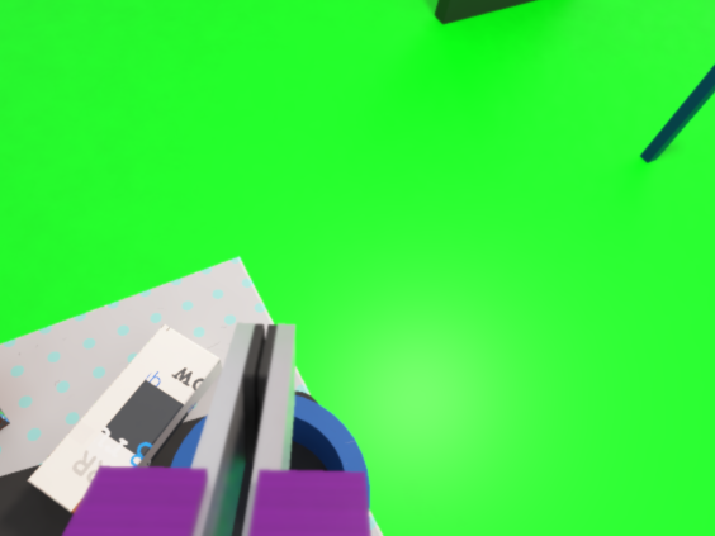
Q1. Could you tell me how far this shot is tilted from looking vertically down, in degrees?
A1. 34 degrees

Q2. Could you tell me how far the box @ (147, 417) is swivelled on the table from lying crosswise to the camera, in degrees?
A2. 61 degrees

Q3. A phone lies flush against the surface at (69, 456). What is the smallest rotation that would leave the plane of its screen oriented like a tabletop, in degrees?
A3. 0 degrees

